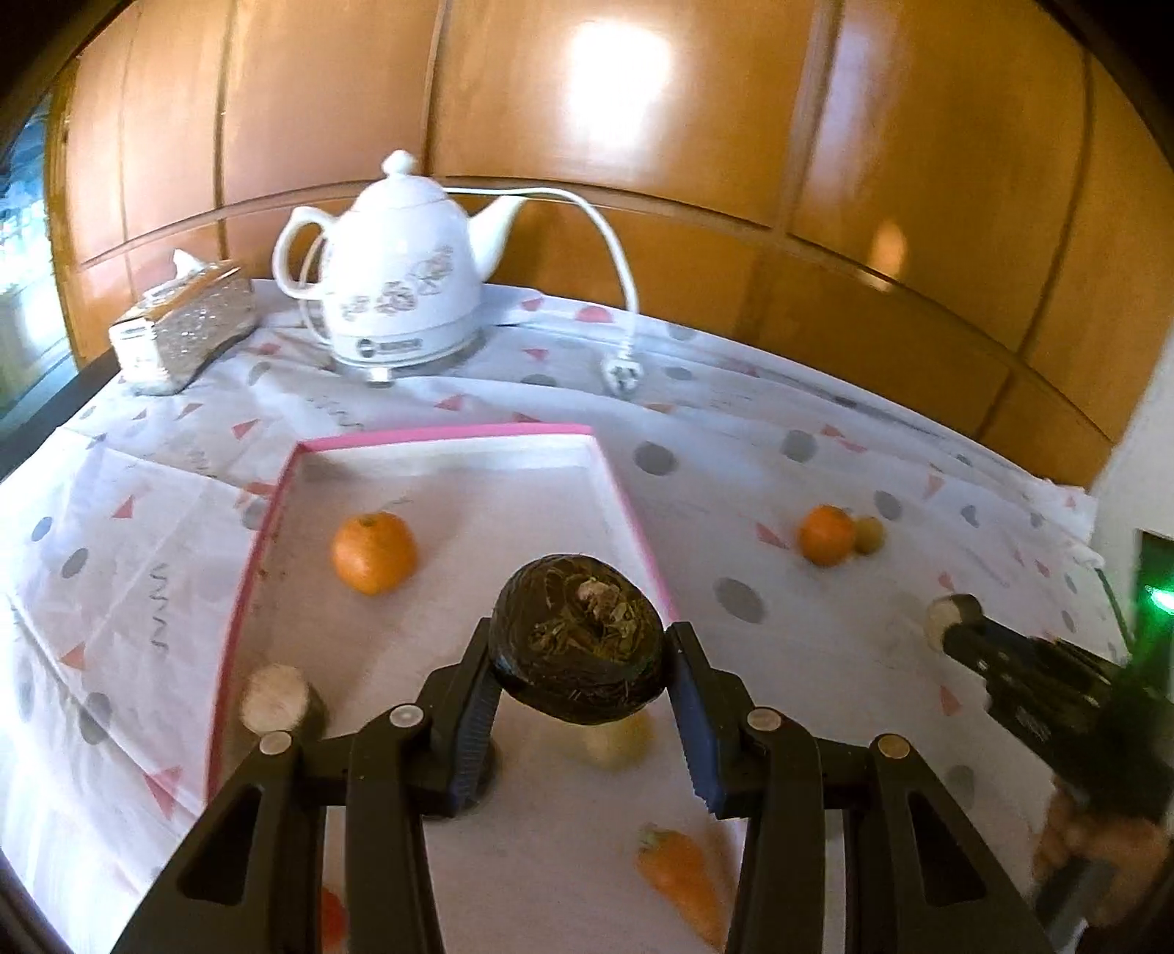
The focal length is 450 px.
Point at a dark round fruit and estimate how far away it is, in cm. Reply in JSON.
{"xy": [578, 637], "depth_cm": 9.8}
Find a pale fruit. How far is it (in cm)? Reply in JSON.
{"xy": [621, 742], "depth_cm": 14.6}
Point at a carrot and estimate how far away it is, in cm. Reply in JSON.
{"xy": [679, 878], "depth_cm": 11.1}
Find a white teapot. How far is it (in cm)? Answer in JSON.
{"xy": [400, 283], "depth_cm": 29.2}
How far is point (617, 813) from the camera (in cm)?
14.0
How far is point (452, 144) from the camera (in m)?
0.344
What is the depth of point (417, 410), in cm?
30.1
